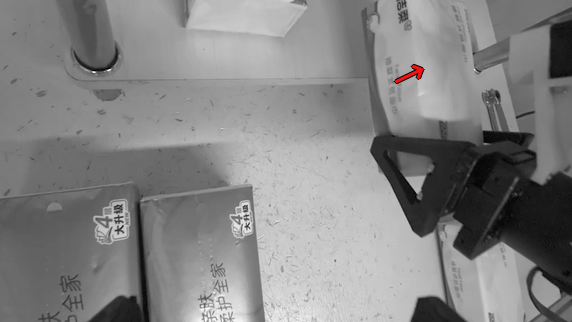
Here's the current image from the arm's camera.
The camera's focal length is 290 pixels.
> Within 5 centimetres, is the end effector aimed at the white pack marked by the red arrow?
No.
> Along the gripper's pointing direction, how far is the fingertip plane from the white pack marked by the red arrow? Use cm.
That'd be 14.7 centimetres.
